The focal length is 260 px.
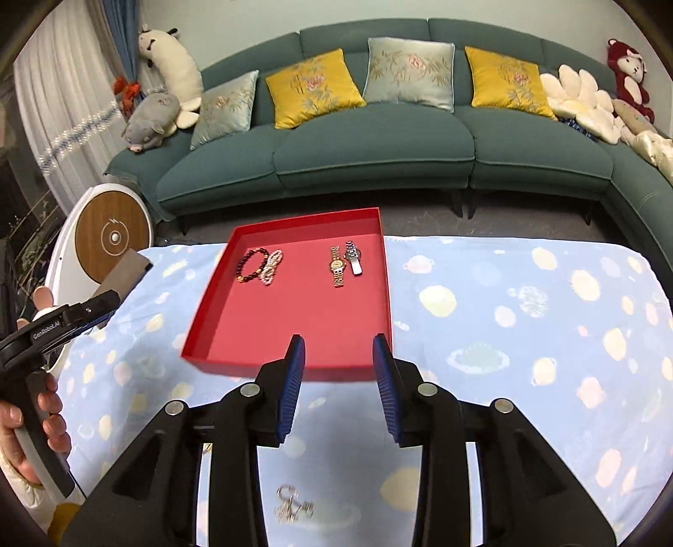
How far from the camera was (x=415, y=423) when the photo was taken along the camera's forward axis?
0.066 meters

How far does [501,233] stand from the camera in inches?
34.21

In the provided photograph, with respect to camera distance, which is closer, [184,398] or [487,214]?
[184,398]

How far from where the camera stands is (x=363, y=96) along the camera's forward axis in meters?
1.006

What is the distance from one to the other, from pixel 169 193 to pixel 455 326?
126.8 centimetres

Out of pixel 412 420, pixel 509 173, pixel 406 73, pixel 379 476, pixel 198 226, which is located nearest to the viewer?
pixel 412 420

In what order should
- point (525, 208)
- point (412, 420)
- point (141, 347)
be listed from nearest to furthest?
point (412, 420) < point (141, 347) < point (525, 208)

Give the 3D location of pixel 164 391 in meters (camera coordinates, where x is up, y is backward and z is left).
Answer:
(-0.166, -0.276, 0.242)

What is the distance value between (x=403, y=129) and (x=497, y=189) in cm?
41.0

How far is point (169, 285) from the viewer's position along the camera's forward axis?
16.71 inches

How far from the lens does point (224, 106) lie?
104.9 cm

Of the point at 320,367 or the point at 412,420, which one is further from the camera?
the point at 320,367

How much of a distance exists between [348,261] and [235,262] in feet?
0.610

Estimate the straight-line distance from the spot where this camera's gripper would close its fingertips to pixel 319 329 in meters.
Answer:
0.185

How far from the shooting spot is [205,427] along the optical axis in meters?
0.063

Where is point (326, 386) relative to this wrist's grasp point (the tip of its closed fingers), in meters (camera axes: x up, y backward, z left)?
(-0.085, -0.129, 0.012)

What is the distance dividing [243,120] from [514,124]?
1.206 metres

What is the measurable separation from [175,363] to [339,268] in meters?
0.280

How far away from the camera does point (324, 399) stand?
9.79 inches

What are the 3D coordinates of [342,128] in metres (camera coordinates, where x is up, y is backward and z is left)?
(0.523, -0.839, -0.019)

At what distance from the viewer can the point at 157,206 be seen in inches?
42.77

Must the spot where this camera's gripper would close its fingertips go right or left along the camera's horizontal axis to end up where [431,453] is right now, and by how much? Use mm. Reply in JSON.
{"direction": "right", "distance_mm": 23}

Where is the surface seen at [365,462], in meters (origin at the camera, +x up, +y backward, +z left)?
(-0.178, -0.196, -0.027)

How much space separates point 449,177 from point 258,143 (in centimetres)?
75.2

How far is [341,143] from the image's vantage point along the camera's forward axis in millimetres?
798

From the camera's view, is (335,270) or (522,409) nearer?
(522,409)

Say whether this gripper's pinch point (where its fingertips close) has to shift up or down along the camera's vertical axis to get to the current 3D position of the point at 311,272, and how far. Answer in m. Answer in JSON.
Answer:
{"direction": "up", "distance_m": 0.038}
